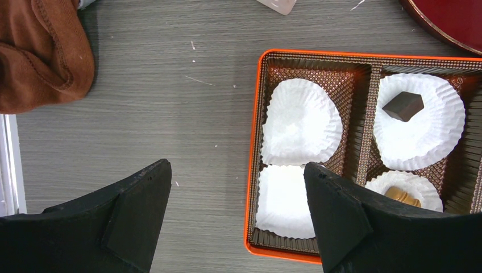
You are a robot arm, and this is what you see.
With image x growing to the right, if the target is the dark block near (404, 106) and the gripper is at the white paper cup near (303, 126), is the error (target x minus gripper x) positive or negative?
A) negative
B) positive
B
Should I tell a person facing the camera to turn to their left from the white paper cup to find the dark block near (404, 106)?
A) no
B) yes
B
